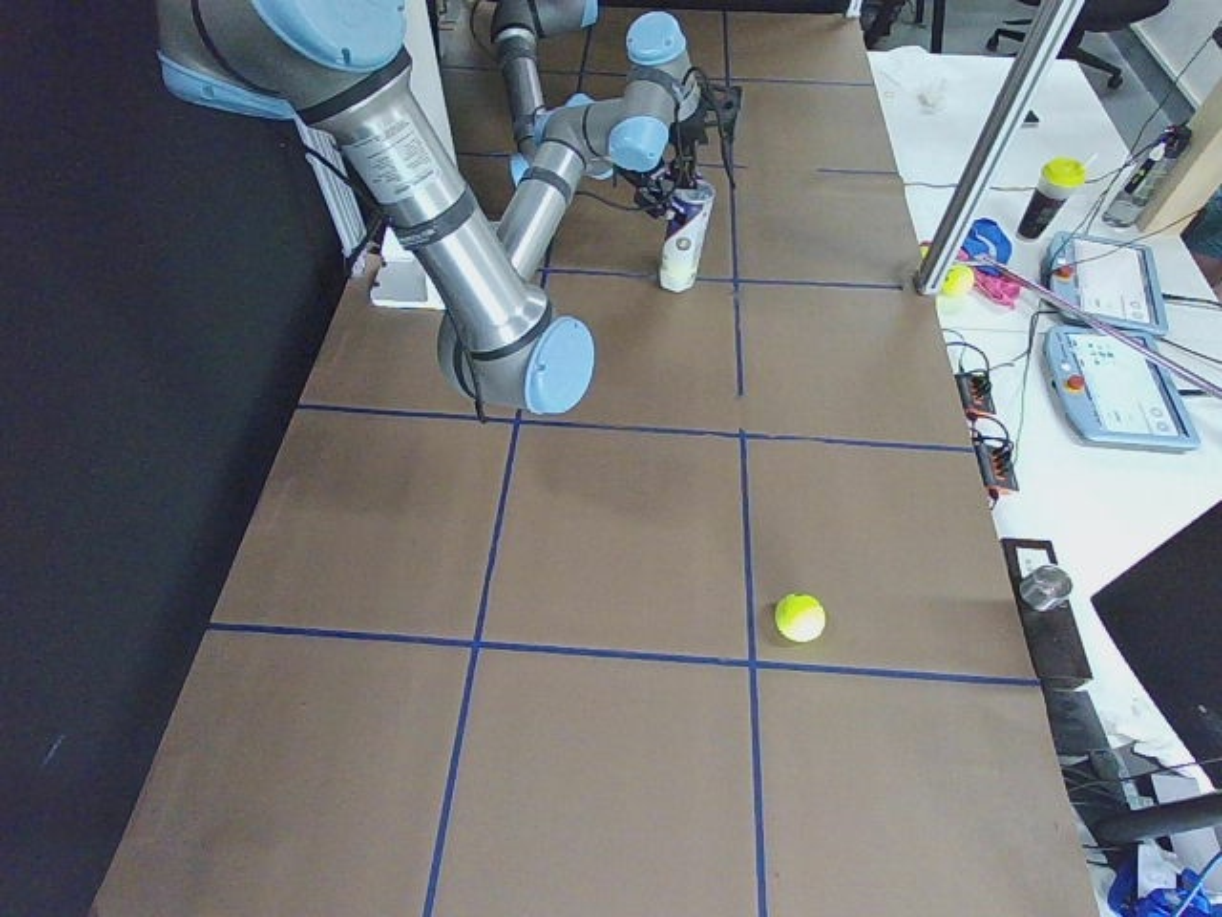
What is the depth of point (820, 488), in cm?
117.9
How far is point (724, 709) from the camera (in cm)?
97.1
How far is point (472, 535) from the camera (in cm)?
112.4
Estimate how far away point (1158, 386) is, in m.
1.408
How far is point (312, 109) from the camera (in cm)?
60.9
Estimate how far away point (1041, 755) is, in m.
0.937
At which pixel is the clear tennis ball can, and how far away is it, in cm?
(692, 203), 129.2 cm
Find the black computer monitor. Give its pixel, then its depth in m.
(1169, 604), 0.874 m
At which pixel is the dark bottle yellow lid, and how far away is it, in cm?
(1060, 176), 156.1 cm
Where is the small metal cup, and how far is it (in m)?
(1047, 587), 1.085 m
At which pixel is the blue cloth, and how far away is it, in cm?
(986, 237), 168.7 cm
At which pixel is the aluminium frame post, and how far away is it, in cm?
(1037, 63), 104.8 cm
